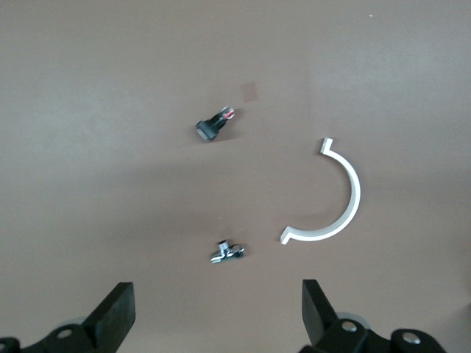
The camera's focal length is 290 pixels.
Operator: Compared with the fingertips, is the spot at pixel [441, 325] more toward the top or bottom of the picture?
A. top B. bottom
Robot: B. bottom
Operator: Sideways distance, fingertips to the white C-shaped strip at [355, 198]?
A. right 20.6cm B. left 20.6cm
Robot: A. right 20.6cm
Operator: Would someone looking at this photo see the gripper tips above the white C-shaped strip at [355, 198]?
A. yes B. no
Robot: B. no
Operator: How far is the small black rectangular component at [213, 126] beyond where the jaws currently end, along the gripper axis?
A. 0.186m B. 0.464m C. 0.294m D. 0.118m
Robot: C. 0.294m
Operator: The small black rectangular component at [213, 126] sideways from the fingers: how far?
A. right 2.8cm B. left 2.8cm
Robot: B. left 2.8cm
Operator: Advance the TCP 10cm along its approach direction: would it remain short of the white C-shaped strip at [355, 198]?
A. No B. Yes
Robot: B. Yes
